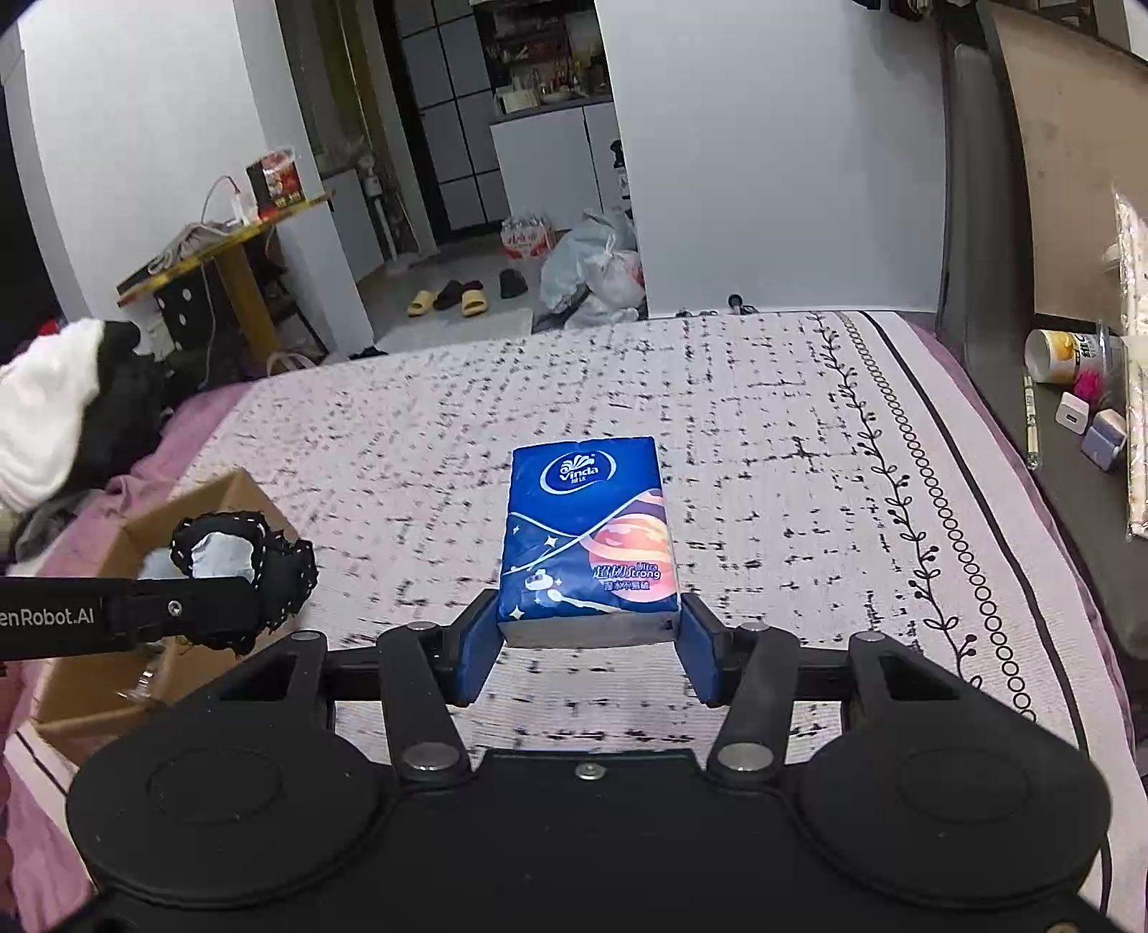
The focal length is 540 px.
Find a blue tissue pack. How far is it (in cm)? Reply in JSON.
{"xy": [587, 549], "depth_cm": 14.0}
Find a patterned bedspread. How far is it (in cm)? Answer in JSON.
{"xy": [839, 490], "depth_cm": 34.5}
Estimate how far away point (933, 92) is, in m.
0.924
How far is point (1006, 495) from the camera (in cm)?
28.8
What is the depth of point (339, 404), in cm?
61.1
